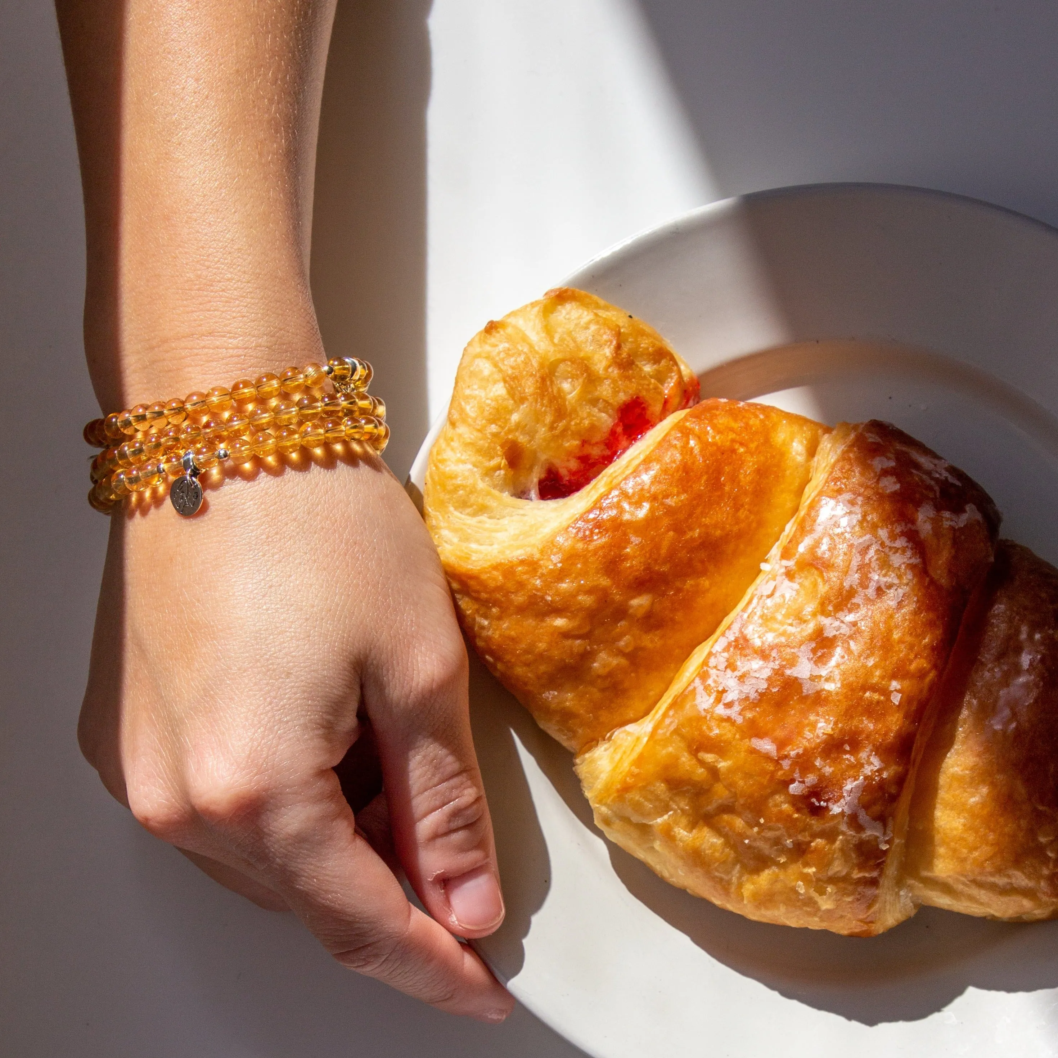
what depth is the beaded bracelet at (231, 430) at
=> approx. 30.9 centimetres
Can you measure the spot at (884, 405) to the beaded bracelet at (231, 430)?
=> approx. 15.8 centimetres
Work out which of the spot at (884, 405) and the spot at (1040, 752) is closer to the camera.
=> the spot at (1040, 752)
